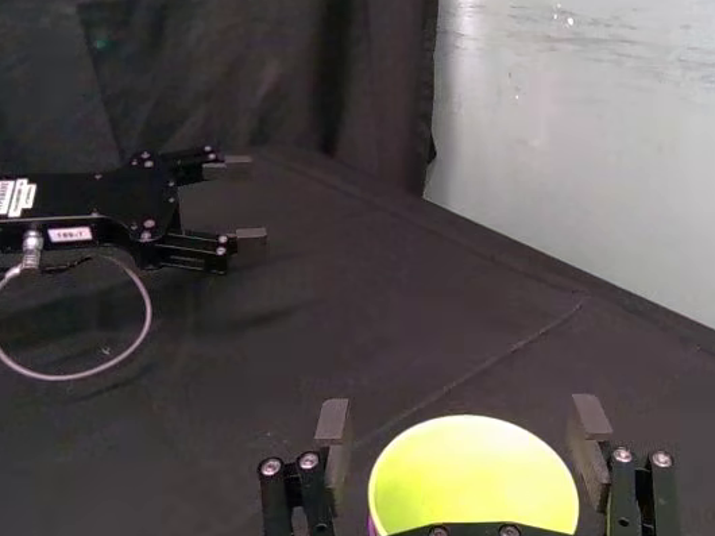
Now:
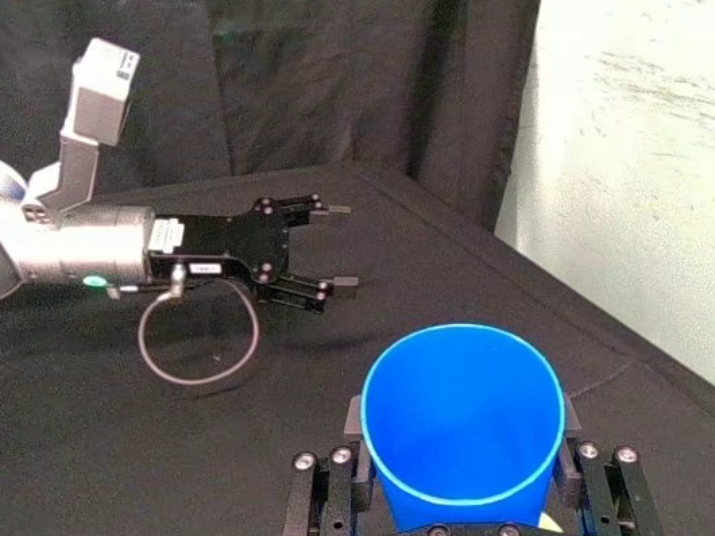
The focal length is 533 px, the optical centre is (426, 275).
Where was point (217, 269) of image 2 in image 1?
[86, 234]
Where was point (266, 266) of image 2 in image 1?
[148, 223]
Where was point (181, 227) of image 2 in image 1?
[32, 187]
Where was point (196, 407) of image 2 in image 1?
[78, 410]
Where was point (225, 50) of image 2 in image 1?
[95, 22]
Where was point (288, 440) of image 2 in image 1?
[202, 434]
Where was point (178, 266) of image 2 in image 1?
[32, 233]
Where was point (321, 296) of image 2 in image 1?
[222, 251]
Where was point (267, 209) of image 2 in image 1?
[147, 163]
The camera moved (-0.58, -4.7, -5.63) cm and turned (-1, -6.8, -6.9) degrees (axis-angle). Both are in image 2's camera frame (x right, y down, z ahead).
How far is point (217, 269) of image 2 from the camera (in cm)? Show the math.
Same point in image 1: (86, 234)
Lens distortion: small
Without the rotation = (86, 234) rotated by (1, 6.8, 6.9) degrees = (176, 193)
Parallax in y = 193 - 269 = -76 px
Pixels from centre = 193 - 275 = -82 px
Depth = (focal length * move down - pixels from centre * move ahead) / parallax = (533 * (-4.7) - (-82) * (-5.63)) / (-76) = (-2505.1 - 461.66) / (-76) = -2966.76 / (-76) = 39.0 cm
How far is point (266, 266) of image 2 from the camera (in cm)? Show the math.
Same point in image 1: (148, 223)
Lens distortion: small
Without the rotation = (148, 223) rotated by (1, 6.8, 6.9) degrees = (232, 189)
Parallax in y = 189 - 266 = -77 px
Pixels from centre = 189 - 275 = -86 px
Depth = (focal length * move down - pixels from centre * move ahead) / parallax = (533 * (-4.7) - (-86) * (-5.63)) / (-77) = (-2505.1 - 484.18) / (-77) = -2989.28 / (-77) = 38.8 cm
